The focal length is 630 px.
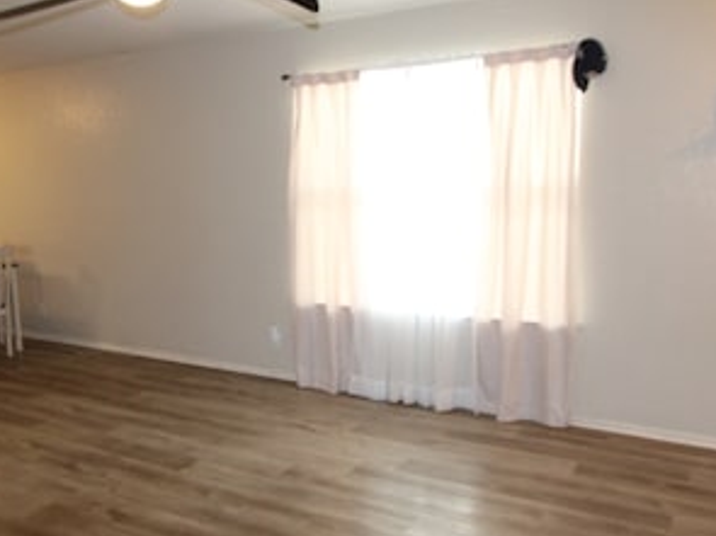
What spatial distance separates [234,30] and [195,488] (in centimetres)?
315

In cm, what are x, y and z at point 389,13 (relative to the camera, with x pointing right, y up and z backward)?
(18, 163, -413)

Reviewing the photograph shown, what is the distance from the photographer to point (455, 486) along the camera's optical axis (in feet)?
10.1

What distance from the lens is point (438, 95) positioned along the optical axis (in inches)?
158

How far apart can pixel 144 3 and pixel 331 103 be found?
2251 millimetres

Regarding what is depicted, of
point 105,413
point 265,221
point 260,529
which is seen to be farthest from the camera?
point 265,221

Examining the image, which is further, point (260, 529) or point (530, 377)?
point (530, 377)

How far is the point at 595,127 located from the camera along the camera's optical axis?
3682 mm

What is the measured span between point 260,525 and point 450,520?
819 mm

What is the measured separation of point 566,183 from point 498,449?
5.06 ft

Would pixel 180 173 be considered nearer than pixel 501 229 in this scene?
No

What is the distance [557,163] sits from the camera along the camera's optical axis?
3.74 meters

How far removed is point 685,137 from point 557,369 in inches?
56.3

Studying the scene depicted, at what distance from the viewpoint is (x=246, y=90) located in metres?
4.65

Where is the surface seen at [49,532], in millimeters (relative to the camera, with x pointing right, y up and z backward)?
(-1324, -1130, -2560)

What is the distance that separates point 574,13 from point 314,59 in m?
1.66

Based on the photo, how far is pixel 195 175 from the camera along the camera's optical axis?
4938 mm

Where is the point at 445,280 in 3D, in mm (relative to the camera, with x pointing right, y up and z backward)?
(530, -81, -4107)

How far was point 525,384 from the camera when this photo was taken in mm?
3936

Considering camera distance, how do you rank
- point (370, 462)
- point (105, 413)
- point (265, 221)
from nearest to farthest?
1. point (370, 462)
2. point (105, 413)
3. point (265, 221)

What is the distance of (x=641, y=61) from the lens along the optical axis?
11.7 feet

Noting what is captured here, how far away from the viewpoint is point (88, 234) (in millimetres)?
5545
